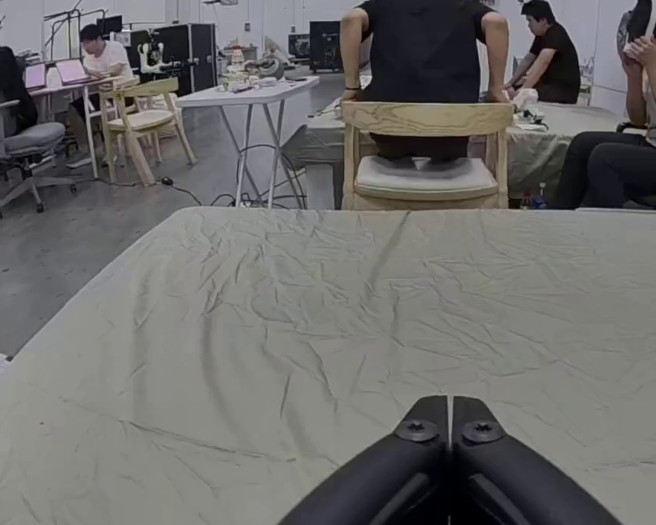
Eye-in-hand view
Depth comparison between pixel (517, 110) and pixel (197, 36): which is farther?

pixel (197, 36)

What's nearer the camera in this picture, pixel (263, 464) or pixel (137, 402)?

pixel (263, 464)

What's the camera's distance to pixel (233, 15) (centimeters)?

770.8cm

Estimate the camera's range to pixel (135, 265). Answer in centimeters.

87.0cm

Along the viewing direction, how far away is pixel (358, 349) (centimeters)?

61.3cm

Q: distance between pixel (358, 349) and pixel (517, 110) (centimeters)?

201.0cm

